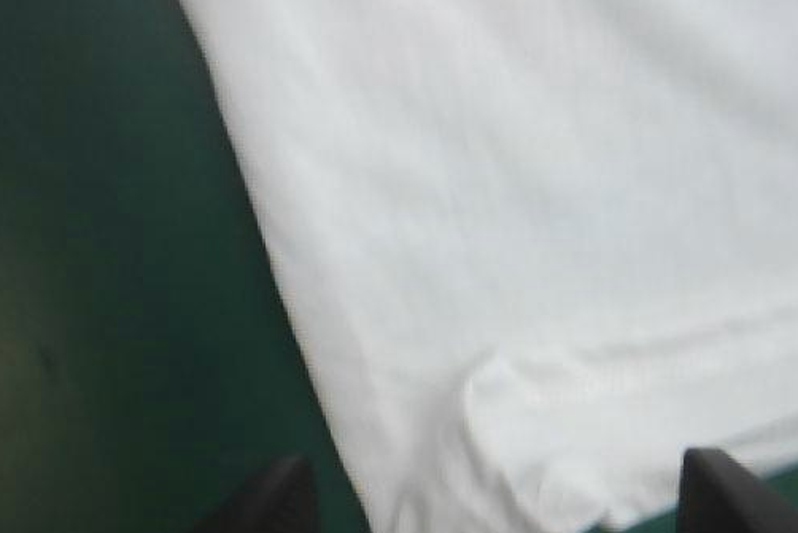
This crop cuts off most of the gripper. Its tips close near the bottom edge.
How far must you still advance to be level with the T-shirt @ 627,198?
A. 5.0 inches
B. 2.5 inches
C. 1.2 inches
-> A.
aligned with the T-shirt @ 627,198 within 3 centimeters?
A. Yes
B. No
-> B.
